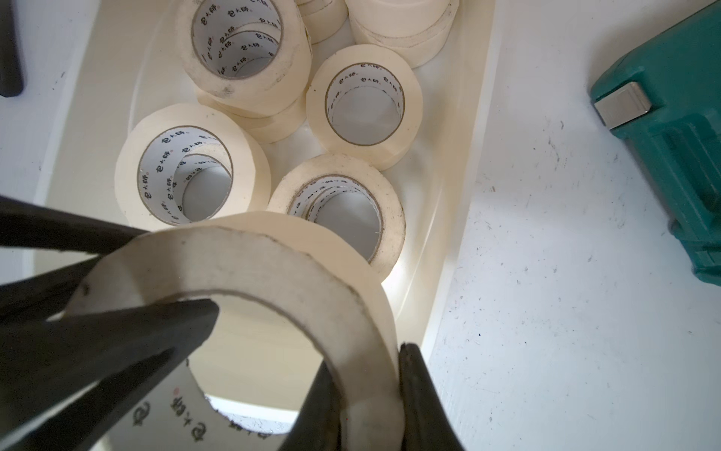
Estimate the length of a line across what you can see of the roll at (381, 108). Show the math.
Real span ≈ 11.7 cm
Edges: (311, 83), (420, 122)
Span in the image = √((420 - 311)² + (122 - 83)²) = 116 px
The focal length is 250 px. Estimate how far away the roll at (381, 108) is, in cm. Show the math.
Distance from the camera = focal length × real span / span in the image = 250 × 11.7 / 116 = 25.2 cm
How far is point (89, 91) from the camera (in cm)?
21.8
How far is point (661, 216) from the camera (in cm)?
28.4
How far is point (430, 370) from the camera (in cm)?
27.2
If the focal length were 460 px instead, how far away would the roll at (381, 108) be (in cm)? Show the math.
Distance from the camera = focal length × real span / span in the image = 460 × 11.7 / 116 = 46.4 cm
